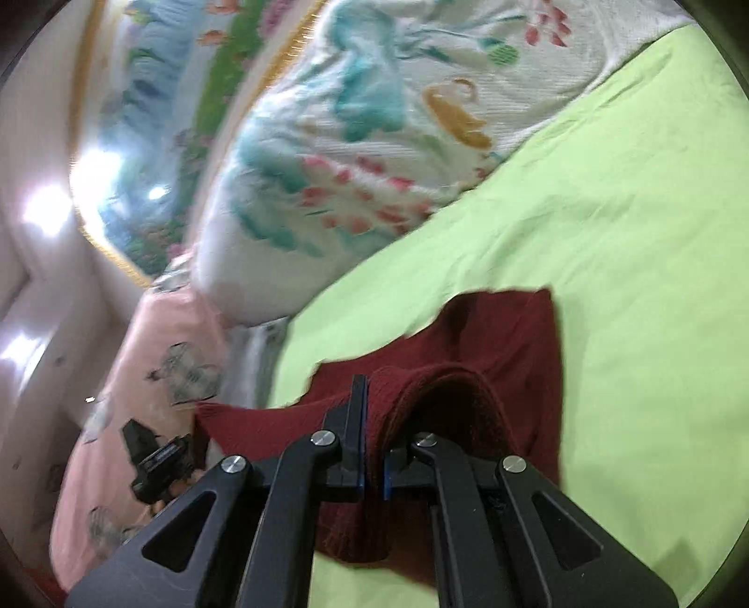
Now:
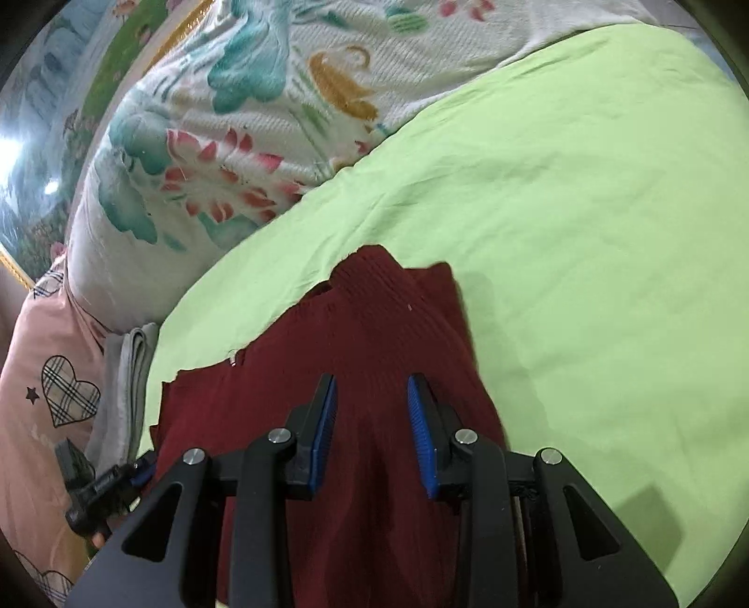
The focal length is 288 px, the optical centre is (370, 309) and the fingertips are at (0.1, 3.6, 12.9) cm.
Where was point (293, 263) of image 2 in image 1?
[431, 274]
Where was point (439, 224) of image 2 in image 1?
[548, 254]
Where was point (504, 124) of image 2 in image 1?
[595, 161]
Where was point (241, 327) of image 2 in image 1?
[383, 326]
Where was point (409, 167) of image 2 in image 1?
[523, 199]
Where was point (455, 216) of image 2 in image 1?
[559, 248]
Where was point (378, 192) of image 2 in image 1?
[500, 222]
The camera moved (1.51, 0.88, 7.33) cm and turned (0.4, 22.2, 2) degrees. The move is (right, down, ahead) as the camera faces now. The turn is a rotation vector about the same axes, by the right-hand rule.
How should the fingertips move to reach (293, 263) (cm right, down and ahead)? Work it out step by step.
Same point in image 1: (431, 274)
Lens distortion: too large to triangulate
Depth by eye ≈ 31.2 cm
Right of the camera ≈ -8.6 cm
Down from the camera ≈ -5.2 cm
From the fingertips = (right, down, depth) - fingertips = (-8.6, -5.2, 31.2) - (0.1, 3.6, 12.9) = (-8.7, -8.8, 18.3) cm
Would closing now pinch that exact spot? no
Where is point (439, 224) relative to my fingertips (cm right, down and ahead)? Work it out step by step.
Same point in image 1: (548, 254)
Lens distortion: too large to triangulate
Depth by eye ≈ 20.3 cm
Right of the camera ≈ 5.1 cm
Down from the camera ≈ -6.3 cm
From the fingertips = (right, down, depth) - fingertips = (5.1, -6.3, 20.3) - (0.1, 3.6, 12.9) = (5.0, -9.9, 7.4) cm
Would closing now pinch that exact spot? no
